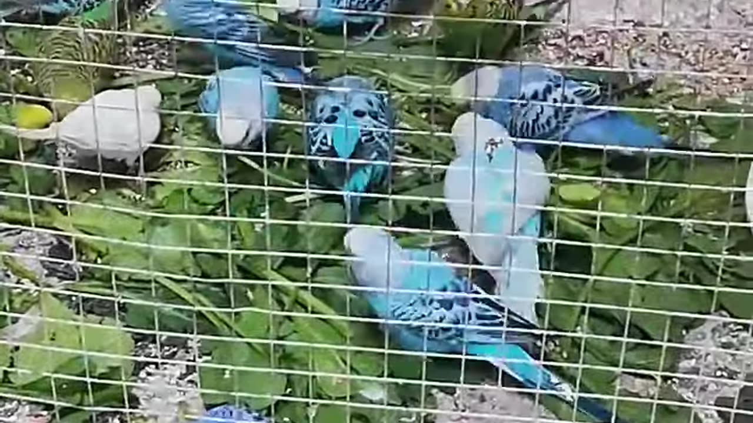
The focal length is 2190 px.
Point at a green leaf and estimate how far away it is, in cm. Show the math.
Pixel: (46, 341)
Edge pixels: (23, 385), (63, 305)
Span in the image = √((63 - 23)² + (385 - 305)²) = 89 px
True span ≈ 6.7 cm
Distance from the camera = focal length × true span / span in the image = 2190 × 6.7 / 89 = 164.9 cm
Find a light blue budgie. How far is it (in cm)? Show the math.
Pixel: (551, 107)
Edge pixels: (456, 81), (667, 141)
Span in the image = √((667 - 456)² + (141 - 81)²) = 219 px
True span ≈ 15.1 cm
Distance from the camera = focal length × true span / span in the image = 2190 × 15.1 / 219 = 151.0 cm
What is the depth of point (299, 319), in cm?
160.5
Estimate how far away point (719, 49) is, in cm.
147.2
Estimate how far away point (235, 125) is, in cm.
154.6
